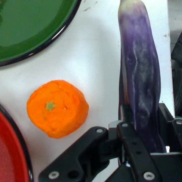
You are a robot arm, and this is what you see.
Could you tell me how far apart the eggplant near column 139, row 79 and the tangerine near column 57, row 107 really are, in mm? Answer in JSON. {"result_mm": 87}
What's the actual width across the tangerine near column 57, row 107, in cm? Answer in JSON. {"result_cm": 6.1}
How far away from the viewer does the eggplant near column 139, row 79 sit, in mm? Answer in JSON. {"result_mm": 184}
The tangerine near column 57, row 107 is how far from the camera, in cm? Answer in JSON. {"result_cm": 22.3}
